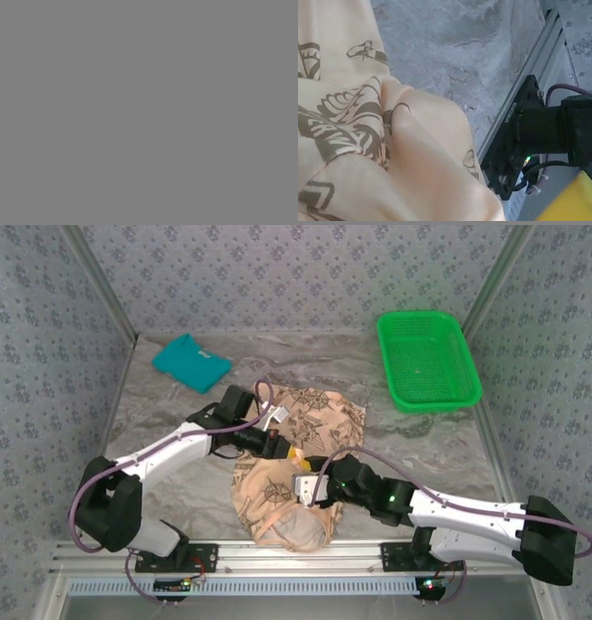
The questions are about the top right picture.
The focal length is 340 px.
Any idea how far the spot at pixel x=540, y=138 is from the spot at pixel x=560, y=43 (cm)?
30.7 cm
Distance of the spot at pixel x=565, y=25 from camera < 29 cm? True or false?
False
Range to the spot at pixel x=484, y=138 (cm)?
41.0 cm
